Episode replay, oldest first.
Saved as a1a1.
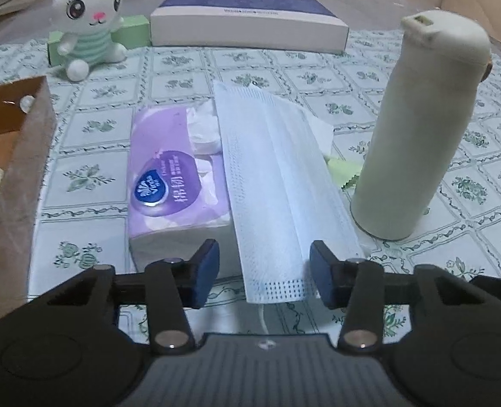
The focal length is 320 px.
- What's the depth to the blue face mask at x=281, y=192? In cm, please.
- Approximately 19.1 centimetres.
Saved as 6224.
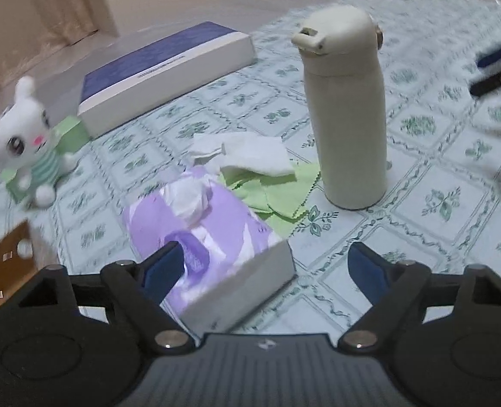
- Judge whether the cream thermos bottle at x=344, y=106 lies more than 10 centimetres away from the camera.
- Yes
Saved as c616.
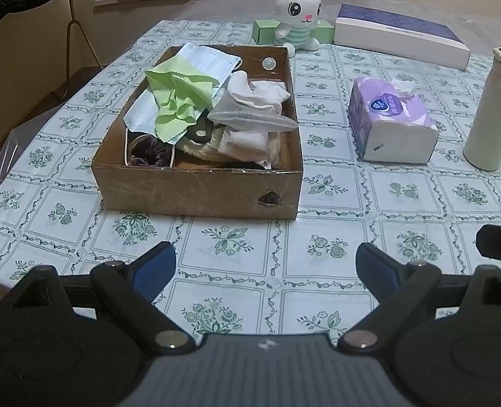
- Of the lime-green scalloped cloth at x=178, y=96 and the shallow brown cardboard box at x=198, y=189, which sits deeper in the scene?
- The lime-green scalloped cloth is further away.
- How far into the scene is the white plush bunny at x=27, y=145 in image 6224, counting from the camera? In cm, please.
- 38.4 centimetres from the camera.
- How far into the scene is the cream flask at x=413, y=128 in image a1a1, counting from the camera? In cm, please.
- Estimated at 18.8 centimetres.
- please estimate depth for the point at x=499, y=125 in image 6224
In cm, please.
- About 31.6 centimetres.
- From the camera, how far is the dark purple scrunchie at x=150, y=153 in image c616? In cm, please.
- Depth: 36.1 centimetres.
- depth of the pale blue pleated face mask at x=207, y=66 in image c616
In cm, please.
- Looks like 41.7 centimetres.
